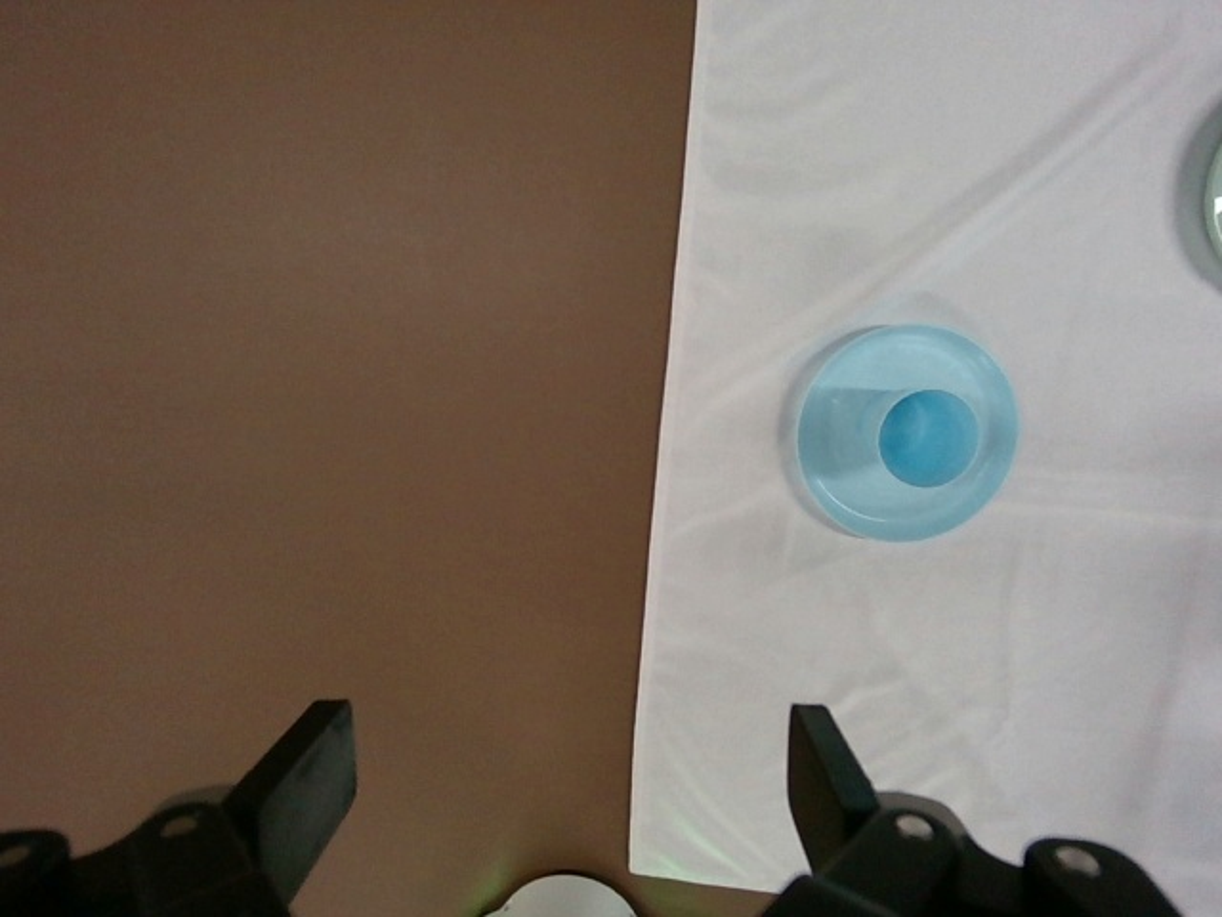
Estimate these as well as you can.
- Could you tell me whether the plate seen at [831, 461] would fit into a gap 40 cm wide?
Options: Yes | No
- Yes
